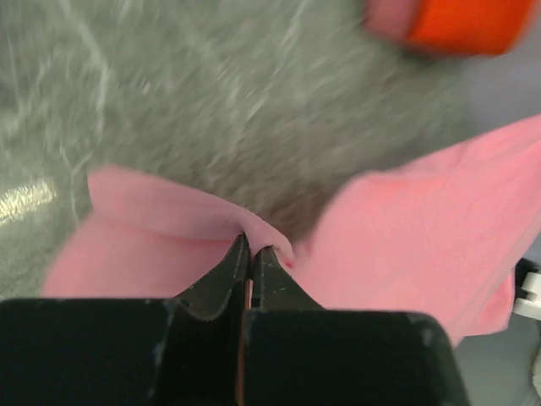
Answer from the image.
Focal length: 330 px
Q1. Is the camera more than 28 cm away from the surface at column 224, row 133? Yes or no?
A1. Yes.

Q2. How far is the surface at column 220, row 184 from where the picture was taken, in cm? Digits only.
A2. 41.5

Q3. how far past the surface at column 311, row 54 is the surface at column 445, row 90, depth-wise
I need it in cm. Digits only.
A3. 16.7

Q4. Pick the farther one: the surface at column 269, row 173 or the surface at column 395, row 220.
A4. surface at column 269, row 173

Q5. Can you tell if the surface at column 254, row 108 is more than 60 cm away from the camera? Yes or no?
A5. No.

